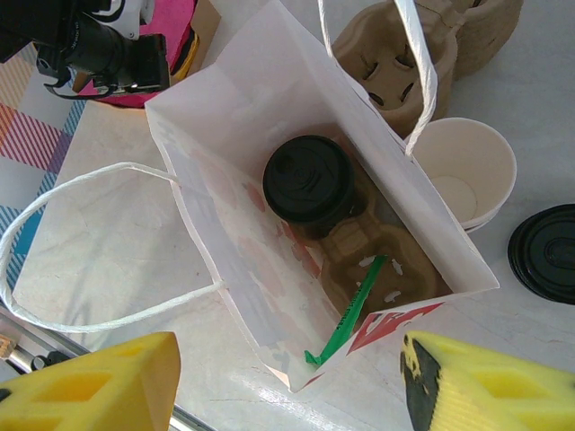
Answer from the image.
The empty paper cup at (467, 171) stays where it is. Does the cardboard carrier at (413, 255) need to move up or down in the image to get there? Up.
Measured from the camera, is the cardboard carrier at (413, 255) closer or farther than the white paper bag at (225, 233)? Farther.
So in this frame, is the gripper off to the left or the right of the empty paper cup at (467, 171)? Left.
